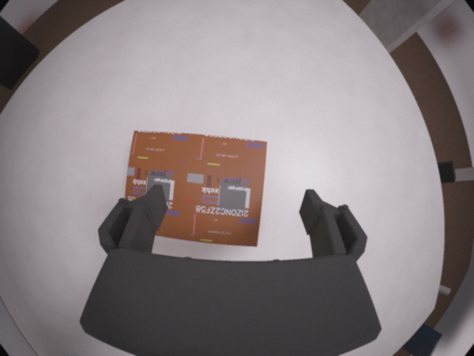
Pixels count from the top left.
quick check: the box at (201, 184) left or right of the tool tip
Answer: Left
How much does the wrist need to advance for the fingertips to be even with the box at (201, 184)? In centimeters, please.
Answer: Around 2.4 centimeters
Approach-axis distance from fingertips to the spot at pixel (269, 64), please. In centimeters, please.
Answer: Around 15.8 centimeters
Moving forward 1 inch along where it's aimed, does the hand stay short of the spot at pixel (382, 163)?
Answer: Yes
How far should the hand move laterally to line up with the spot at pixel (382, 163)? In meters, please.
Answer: Right: 0.226 meters
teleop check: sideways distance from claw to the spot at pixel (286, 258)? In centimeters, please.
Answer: Right: 6.1 centimeters
